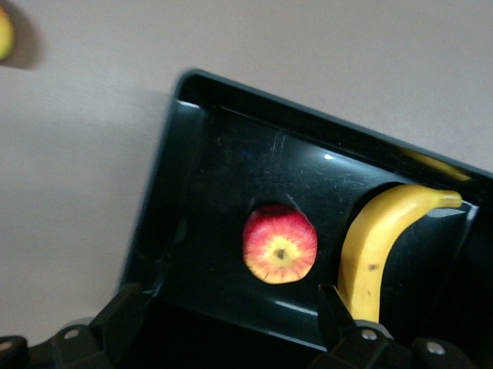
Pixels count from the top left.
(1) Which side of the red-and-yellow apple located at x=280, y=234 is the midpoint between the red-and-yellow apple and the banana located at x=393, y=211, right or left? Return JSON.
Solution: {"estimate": "right"}
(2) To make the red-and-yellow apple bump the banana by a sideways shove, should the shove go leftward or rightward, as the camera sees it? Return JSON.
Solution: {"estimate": "rightward"}
